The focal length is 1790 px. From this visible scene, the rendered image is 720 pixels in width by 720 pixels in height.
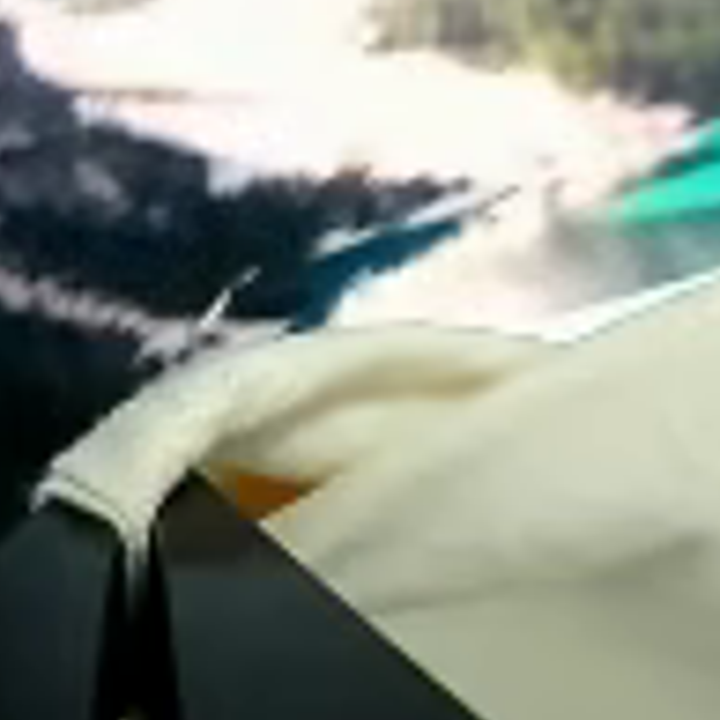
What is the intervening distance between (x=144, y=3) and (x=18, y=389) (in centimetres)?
17.1

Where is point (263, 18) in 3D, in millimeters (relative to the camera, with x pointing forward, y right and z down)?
(720, -38, -139)

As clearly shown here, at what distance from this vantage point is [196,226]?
2.253 feet

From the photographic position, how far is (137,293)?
2.216 ft

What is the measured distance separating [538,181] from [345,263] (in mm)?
82

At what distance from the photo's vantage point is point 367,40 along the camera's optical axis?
2.360ft

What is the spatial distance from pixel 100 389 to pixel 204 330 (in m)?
0.045

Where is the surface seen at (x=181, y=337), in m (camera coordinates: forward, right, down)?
(0.671, -0.067, -0.008)

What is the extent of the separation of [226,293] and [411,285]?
7.0cm

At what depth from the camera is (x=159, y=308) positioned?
674 mm

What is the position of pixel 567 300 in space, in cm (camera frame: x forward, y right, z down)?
(68.2, 7.7, -2.3)

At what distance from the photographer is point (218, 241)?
0.686 meters

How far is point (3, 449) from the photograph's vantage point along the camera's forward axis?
2.138 feet

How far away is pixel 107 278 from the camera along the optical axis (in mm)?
676

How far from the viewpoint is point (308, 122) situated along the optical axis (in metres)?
0.705

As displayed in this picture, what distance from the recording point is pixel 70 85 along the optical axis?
0.702 m

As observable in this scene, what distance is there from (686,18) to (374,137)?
0.136m

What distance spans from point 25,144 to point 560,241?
0.689ft
